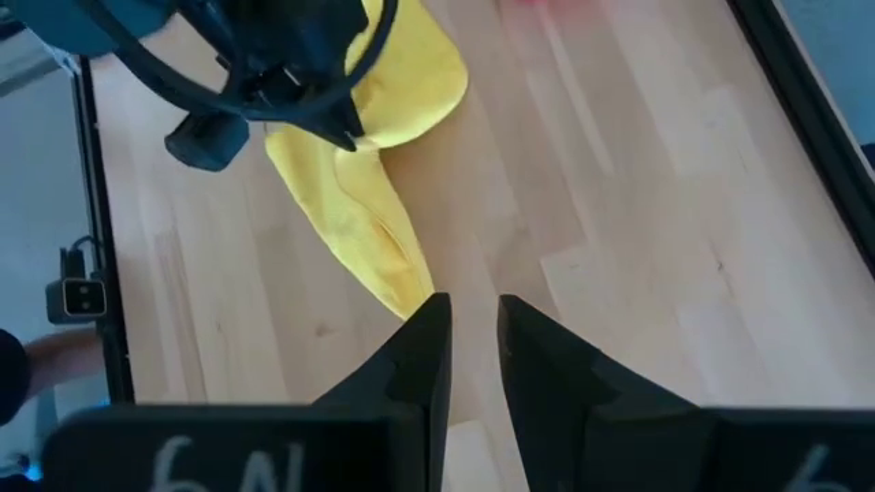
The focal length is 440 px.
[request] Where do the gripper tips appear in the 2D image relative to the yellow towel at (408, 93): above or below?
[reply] below
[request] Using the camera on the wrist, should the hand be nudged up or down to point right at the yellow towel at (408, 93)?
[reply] up
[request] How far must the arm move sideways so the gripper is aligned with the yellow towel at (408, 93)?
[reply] 1.4 inches left
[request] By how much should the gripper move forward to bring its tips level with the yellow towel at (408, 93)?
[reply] approx. 14.3 inches
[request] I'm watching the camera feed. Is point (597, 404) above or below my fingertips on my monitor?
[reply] below
